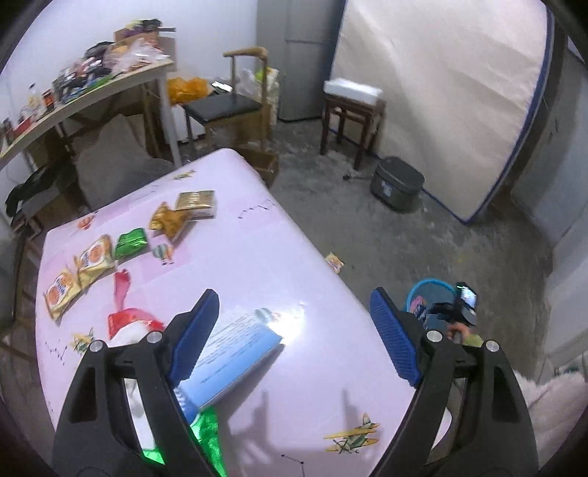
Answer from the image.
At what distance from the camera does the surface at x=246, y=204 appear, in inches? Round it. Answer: about 17 inches
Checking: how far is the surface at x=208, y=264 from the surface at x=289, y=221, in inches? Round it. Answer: about 7 inches
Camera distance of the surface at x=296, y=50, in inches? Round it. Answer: about 53 inches
